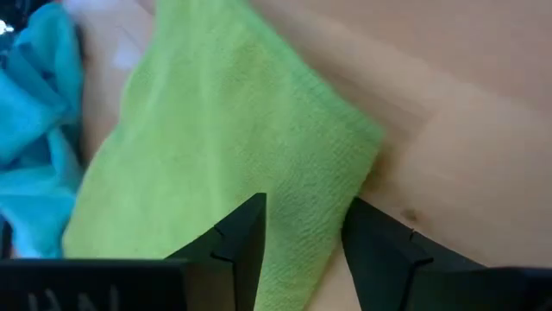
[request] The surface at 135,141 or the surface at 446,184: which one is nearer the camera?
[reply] The surface at 446,184.
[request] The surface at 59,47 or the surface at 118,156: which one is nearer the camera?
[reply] The surface at 118,156.
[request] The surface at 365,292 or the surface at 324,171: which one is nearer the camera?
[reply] The surface at 365,292.
